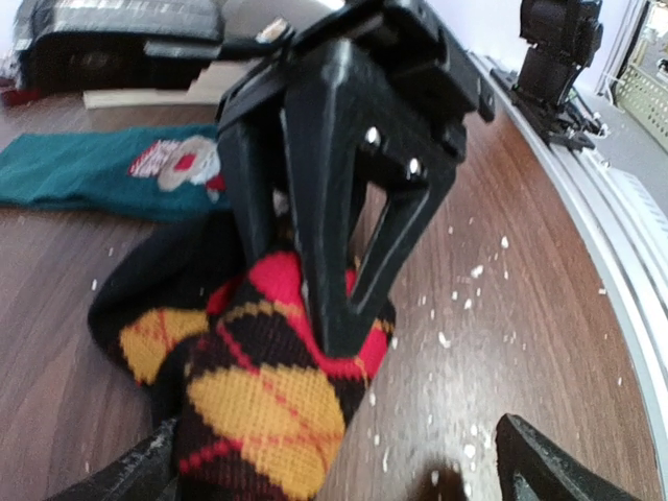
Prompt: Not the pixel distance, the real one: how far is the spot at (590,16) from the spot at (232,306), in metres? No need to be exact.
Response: ~0.39 metres.

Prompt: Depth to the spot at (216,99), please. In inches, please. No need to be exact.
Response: ~10 inches.

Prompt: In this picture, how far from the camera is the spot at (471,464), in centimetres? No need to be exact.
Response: ~11 centimetres.

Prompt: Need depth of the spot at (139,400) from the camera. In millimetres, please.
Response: ~109 millimetres.

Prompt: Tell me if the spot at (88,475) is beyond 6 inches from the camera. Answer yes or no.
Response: No.

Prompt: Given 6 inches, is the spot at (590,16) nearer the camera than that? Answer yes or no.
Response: No.

